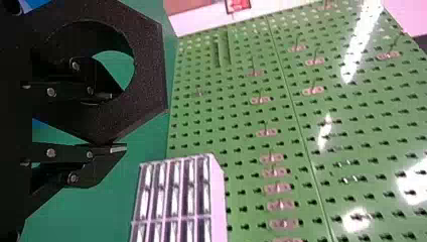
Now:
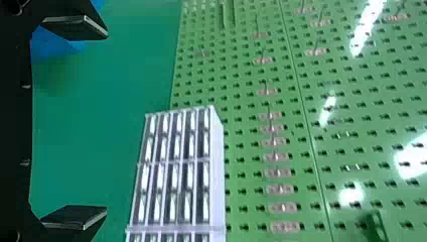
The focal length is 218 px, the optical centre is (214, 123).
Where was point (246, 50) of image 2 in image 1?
[243, 89]
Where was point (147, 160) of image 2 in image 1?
[142, 218]
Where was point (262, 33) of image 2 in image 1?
[258, 72]
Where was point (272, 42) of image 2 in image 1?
[269, 81]
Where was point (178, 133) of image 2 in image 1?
[176, 185]
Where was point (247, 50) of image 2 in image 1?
[244, 89]
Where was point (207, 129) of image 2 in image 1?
[207, 181]
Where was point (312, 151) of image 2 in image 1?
[319, 199]
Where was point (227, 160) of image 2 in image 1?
[228, 210]
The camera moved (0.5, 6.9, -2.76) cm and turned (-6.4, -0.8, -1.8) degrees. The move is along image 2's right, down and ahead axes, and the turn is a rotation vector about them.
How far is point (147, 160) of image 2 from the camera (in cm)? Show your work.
In image 1: (142, 218)
Lens distortion: small
Corrected for the turn = (142, 218) rotated by (6.4, 0.8, 1.8) degrees = (146, 188)
Shift in y = 188 - 160 = 28 px
Pixels from centre = 188 - 123 = 65 px
Depth = (focal length * move down - pixels from centre * move ahead) / shift = (218 * 6.9 - 65 * (-2.76)) / 28 = (1504.2 - (-179.4)) / 28 = 1683.6 / 28 = 60.1 cm
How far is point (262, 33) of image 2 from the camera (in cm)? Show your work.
In image 1: (258, 72)
Lens distortion: small
Corrected for the turn = (258, 72) rotated by (6.4, 0.8, 1.8) degrees = (265, 47)
Shift in y = 47 - 33 = 14 px
Pixels from centre = 47 - 123 = -76 px
Depth = (focal length * move down - pixels from centre * move ahead) / shift = (218 * 6.9 - (-76) * (-2.76)) / 14 = (1504.2 - 209.76) / 14 = 1294.44 / 14 = 92.5 cm
